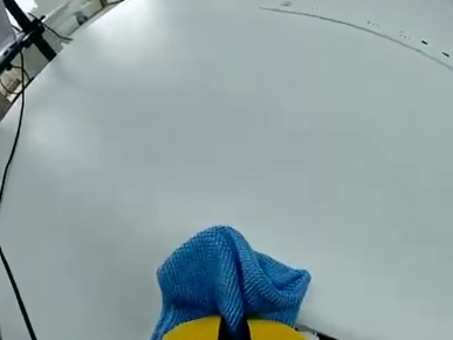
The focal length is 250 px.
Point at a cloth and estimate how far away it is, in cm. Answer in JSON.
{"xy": [213, 274], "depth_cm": 10.4}
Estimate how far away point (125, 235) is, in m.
0.167
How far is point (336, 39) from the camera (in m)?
0.203
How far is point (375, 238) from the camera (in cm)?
12.8
